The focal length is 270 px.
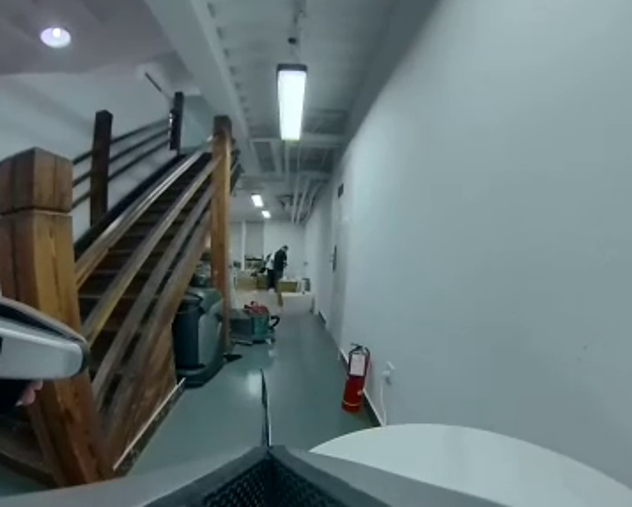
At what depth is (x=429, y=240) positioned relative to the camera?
1171mm

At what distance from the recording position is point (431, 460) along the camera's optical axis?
0.309 m

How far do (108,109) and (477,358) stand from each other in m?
4.010

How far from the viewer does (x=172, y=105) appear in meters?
4.184

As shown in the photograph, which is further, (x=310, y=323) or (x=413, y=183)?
(x=310, y=323)

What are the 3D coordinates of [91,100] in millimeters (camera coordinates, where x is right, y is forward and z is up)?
(-2302, 2227, 1824)

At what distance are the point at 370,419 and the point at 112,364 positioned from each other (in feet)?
5.126

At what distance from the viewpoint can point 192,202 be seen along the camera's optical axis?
6.655 ft

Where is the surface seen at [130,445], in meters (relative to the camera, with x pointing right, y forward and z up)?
(-0.911, 0.897, -0.919)

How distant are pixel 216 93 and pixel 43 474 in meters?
2.834

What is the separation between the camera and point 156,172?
372.9cm

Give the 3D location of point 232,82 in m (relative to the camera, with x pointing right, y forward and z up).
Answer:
(-0.683, 2.236, 1.567)

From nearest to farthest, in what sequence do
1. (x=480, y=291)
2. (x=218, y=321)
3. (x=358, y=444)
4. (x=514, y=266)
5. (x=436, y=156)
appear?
(x=358, y=444) < (x=514, y=266) < (x=480, y=291) < (x=436, y=156) < (x=218, y=321)

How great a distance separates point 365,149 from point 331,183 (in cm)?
170.6

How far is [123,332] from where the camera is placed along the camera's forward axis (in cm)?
90.2

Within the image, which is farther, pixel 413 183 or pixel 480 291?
pixel 413 183

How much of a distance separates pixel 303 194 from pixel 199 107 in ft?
7.970

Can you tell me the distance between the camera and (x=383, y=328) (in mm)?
1616

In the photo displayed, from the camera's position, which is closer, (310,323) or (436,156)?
(436,156)

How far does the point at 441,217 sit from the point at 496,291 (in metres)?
0.436

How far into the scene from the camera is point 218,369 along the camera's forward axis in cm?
212.3

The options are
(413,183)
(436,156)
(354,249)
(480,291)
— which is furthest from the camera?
(354,249)

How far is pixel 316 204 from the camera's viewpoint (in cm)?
470.4
